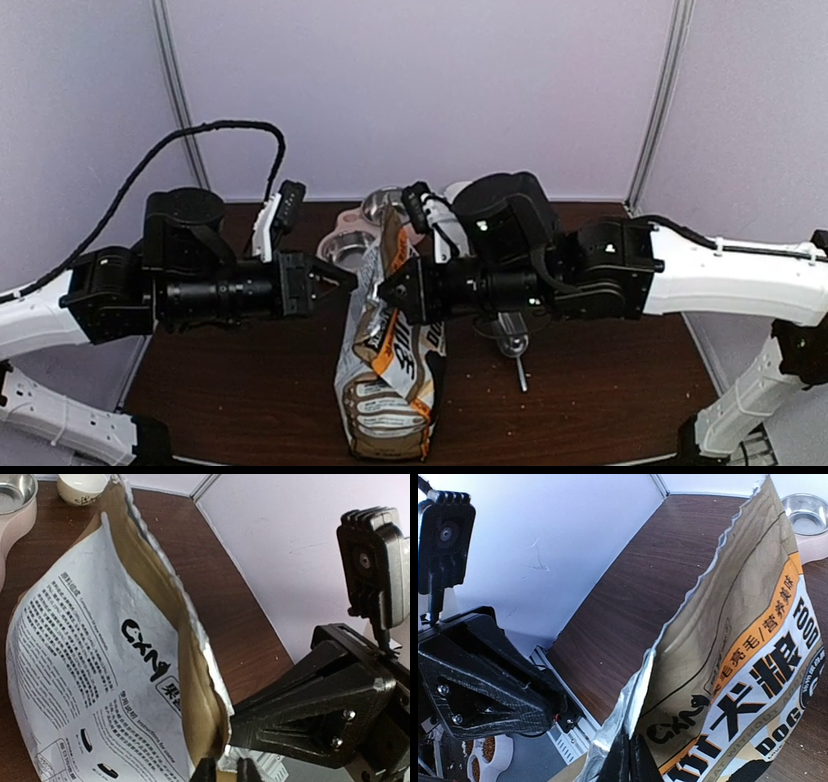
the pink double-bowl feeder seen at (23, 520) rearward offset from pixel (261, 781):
30.0 cm
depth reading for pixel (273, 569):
78.8 cm
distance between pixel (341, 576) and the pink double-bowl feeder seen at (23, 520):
75.0 cm
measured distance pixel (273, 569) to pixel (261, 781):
77.4 cm
